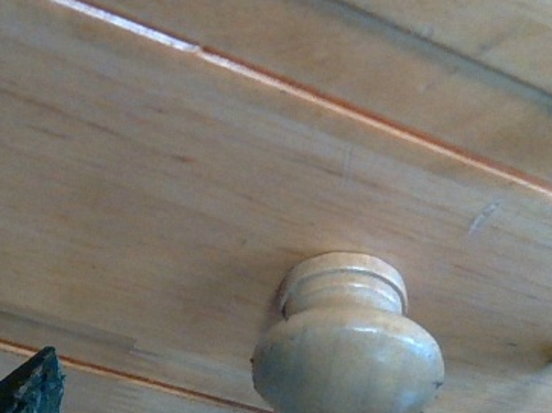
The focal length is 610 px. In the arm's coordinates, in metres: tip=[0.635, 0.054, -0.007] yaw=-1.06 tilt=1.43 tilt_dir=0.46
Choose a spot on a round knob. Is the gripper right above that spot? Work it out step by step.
Round knob: pixel (345, 368)
Where the gripper would land: (297, 360)
Offset right in the picture ≈ -0.002 m
Offset up in the picture ≈ -0.015 m
Picture right, in the arm's axes = (cos(yaw), sin(yaw)) = (cos(-1.06), sin(-1.06)) = (0.489, -0.872)
Picture up, in the arm's axes = (-sin(yaw), cos(yaw)) = (0.872, 0.489)
Move = offset right × picture right + offset up × picture up = -0.002 × (0.489, -0.872) + (-0.015) × (0.872, 0.489) = (-0.014, -0.006) m
Target = tip + move = (0.635, 0.054) + (-0.014, -0.006) = (0.621, 0.048) m
Length of the move = √((-0.014)² + (-0.006)²) = 0.015 m
Lined up (within 0.02 m)? 0.015 < 0.02, so yes
